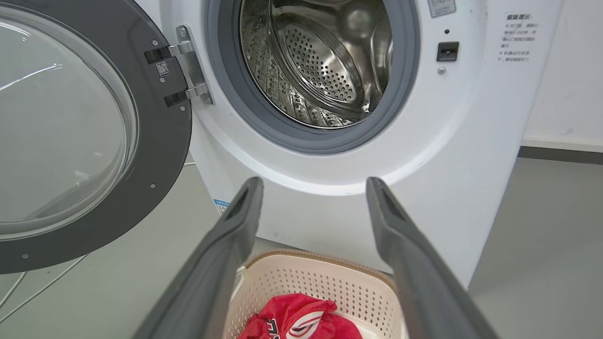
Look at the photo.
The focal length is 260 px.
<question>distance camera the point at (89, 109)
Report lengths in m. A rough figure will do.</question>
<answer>0.39m.</answer>
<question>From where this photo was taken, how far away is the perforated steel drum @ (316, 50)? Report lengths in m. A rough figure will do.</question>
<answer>0.76m.</answer>
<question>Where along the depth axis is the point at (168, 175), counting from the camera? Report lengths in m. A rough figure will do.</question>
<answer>0.50m.</answer>
